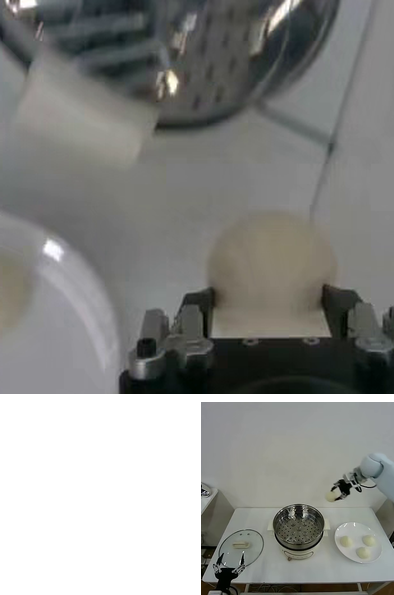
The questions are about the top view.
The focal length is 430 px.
Find the depth of the point at [289, 9]. (Unit: centimeters) Answer in JSON.
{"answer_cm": 36.2}
Looking from the camera, how much further away is the steamer at [186, 28] than the point at [52, 85], in centimeters? Answer in JSON.
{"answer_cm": 8.0}
What is the distance between the camera and the point at [150, 149], in centimeters? Answer in JSON.
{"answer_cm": 51.7}
Where along the depth axis is the point at [373, 250], counting from the camera, in centimeters? Answer in JSON.
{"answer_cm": 61.3}
Give me the range from the camera to the point at [160, 146]. (Unit: centimeters) Answer in JSON.
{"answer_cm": 52.2}
depth of the point at [188, 365]
(Unit: centimeters) Answer in JSON.
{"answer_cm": 15.3}
